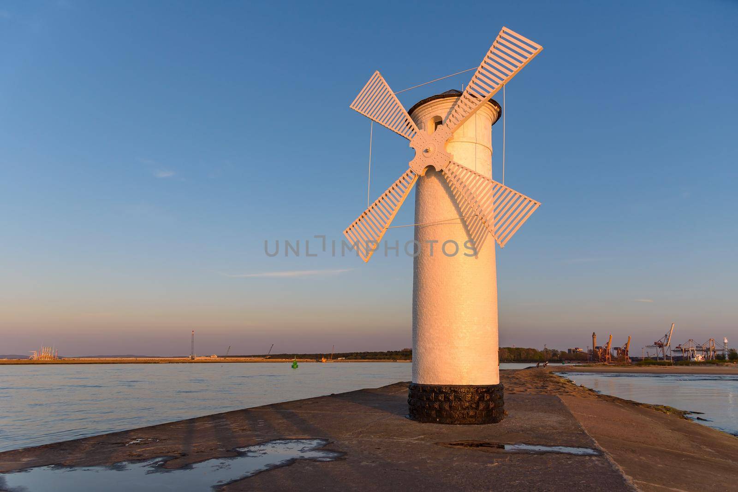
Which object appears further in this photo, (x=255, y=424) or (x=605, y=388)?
(x=605, y=388)

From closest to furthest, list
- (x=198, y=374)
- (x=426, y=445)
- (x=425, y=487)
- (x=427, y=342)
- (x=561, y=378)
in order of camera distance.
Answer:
(x=425, y=487)
(x=426, y=445)
(x=427, y=342)
(x=561, y=378)
(x=198, y=374)

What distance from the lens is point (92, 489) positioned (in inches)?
190

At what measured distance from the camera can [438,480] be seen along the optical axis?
4910mm

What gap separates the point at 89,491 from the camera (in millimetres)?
4766

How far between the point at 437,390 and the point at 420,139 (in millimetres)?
4933

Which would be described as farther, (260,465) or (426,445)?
(426,445)

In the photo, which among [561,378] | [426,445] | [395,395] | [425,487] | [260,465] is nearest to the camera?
[425,487]

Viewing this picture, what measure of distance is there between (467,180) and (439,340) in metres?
3.06

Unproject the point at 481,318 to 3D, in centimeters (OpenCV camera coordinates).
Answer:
(210, 135, 869)

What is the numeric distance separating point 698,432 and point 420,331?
675 cm

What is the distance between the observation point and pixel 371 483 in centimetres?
480

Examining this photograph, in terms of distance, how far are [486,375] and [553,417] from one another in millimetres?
1695

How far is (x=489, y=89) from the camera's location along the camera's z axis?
8891 mm

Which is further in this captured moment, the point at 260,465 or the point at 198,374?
the point at 198,374

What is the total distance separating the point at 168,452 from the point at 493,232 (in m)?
6.37

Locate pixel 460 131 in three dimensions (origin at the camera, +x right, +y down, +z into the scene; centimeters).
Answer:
(181, -226, 924)

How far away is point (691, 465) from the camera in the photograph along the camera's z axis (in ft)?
20.2

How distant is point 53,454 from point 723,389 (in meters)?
37.9

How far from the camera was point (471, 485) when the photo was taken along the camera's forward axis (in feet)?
15.5

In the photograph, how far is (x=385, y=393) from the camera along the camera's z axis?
619 inches

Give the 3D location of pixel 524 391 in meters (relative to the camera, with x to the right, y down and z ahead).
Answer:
(5.11, 4.79, 15.31)

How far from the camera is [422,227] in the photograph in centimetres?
929
